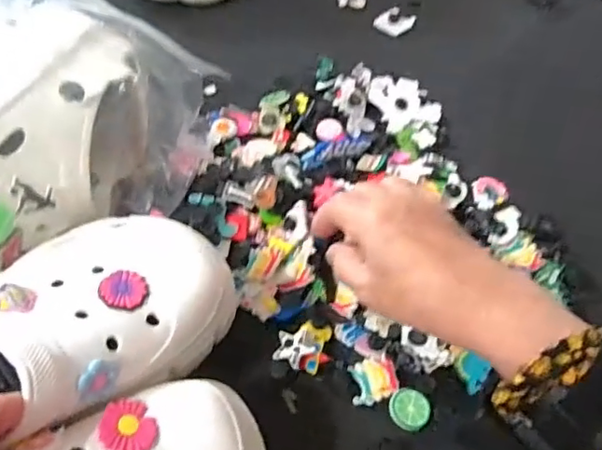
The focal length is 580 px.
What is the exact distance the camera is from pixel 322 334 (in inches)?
15.37

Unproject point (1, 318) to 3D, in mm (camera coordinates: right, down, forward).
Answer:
(-151, 47, 275)

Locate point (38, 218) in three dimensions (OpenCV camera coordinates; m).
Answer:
(-0.170, -0.004, 0.361)

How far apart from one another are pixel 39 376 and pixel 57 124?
18.1 cm

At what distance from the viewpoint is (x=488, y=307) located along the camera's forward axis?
0.306 m

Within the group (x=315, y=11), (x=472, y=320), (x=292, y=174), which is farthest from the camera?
(x=315, y=11)

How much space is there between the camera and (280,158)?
1.517 feet

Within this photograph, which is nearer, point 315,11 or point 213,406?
point 213,406

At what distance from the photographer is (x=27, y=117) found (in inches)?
13.93

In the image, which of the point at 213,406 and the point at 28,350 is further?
the point at 213,406

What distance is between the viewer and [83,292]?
30.4cm

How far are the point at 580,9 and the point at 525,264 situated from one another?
1.101 ft

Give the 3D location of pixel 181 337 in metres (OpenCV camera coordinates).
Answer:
(-0.067, 0.063, 0.311)

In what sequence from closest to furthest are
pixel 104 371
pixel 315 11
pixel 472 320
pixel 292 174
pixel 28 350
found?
pixel 28 350
pixel 104 371
pixel 472 320
pixel 292 174
pixel 315 11

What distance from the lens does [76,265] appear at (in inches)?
12.57

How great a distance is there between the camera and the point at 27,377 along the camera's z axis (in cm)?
24.5

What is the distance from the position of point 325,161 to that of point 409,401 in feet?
0.637

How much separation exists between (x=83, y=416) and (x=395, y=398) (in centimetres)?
19.2

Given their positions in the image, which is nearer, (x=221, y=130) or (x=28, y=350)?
(x=28, y=350)

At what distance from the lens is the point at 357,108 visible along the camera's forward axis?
514 mm

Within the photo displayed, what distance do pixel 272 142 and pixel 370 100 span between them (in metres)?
0.097

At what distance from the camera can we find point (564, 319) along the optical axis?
301 mm

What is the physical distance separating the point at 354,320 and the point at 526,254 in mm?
140
